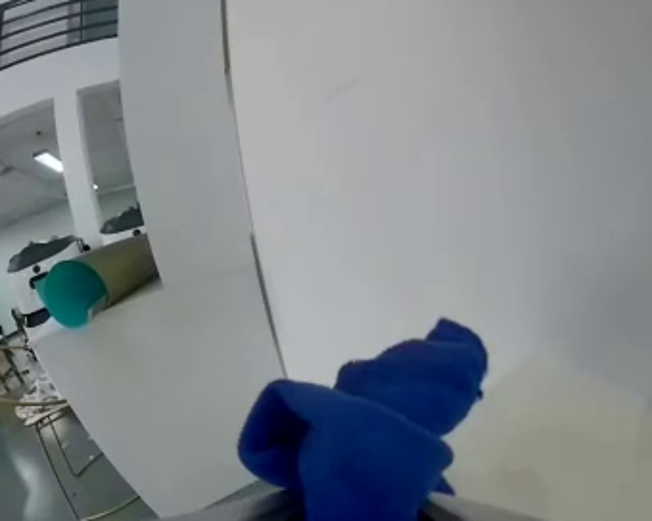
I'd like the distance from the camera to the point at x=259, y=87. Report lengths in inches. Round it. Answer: Around 22 inches
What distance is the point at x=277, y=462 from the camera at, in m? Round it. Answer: Around 0.09 meters
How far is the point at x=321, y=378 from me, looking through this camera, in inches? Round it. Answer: Around 23 inches
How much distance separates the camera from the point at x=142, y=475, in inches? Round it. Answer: Around 26 inches
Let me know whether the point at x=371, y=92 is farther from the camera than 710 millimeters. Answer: No
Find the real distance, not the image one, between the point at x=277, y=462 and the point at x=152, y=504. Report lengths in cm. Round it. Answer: Around 107 centimeters
